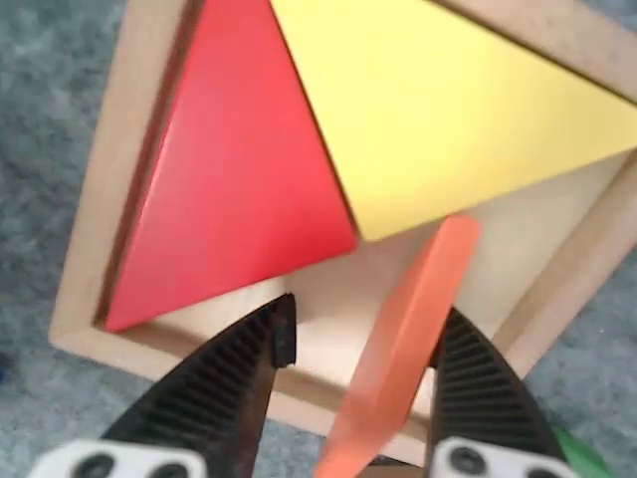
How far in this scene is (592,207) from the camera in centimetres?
10.8

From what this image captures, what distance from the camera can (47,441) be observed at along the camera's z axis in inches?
5.68

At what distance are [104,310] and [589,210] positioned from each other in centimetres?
12.3

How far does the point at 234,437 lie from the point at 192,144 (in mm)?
59

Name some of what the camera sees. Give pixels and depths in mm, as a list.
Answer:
- red triangle [230,179]: 100 mm
- wooden tray [124,149]: 97 mm

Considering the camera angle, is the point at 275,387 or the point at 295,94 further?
the point at 275,387

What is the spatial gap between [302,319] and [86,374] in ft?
0.223

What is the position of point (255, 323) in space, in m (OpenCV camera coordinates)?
(-0.017, 0.020, 0.106)

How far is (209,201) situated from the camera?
102mm

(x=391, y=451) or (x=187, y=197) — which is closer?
(x=187, y=197)

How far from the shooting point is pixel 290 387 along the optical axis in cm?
12.3

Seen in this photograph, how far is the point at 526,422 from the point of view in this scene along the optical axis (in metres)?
0.081

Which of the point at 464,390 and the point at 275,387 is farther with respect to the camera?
the point at 275,387

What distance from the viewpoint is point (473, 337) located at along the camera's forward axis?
10.3cm

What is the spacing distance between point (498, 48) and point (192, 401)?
0.089 metres

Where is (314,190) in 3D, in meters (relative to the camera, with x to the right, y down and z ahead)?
(-0.003, -0.011, 0.100)

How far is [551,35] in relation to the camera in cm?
8.7

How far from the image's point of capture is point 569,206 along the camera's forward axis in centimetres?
10.8
